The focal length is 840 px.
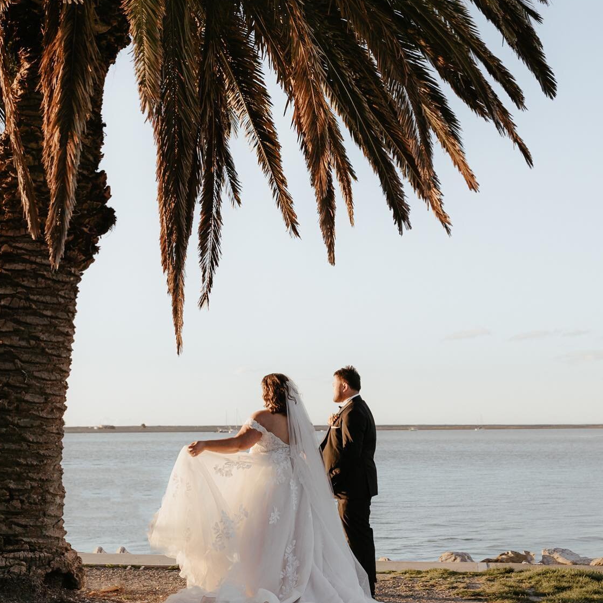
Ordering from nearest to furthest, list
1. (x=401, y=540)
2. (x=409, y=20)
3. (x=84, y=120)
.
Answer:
(x=84, y=120)
(x=409, y=20)
(x=401, y=540)

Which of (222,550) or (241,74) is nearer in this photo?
(222,550)

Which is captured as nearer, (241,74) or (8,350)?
(8,350)

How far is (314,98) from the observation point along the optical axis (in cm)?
708

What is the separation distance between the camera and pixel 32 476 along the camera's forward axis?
23.0 ft

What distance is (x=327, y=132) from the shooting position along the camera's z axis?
24.2ft

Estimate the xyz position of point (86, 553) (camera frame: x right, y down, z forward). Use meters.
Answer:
(-2.92, 3.43, 11.34)

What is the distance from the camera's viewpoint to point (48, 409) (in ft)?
23.4

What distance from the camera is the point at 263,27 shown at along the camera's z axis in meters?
7.69

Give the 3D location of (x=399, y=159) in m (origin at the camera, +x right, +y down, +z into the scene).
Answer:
(0.96, -1.40, 8.21)

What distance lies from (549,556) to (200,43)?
896 cm

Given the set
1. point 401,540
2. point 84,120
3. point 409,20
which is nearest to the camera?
point 84,120

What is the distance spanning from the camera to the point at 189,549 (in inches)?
277

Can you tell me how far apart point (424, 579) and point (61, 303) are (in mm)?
4934

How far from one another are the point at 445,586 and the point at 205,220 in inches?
184

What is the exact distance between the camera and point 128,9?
585 cm

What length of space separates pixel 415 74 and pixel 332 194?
142cm

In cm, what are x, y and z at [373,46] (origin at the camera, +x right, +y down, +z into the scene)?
(62, -222, 730)

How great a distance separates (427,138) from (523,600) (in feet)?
14.6

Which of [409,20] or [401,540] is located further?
[401,540]

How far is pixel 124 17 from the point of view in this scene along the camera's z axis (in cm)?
735

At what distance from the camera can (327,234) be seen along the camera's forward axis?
8590 millimetres

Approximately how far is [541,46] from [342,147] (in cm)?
234
